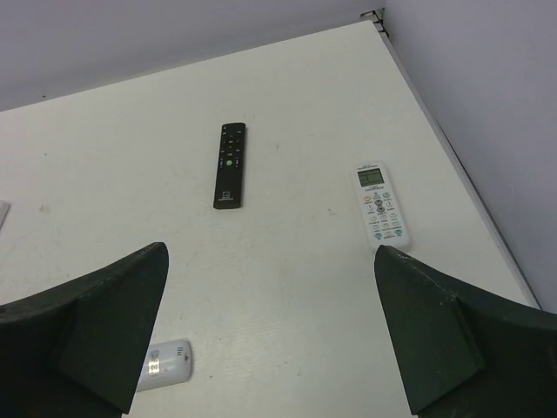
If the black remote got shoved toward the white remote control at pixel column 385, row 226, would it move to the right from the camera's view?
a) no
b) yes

b)

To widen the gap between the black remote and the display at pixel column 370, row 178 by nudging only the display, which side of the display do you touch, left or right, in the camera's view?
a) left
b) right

a)

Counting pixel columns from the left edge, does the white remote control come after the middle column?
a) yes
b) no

a)

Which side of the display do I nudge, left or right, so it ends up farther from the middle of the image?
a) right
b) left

b)

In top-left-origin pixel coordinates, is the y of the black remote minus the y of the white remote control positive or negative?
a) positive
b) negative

b)

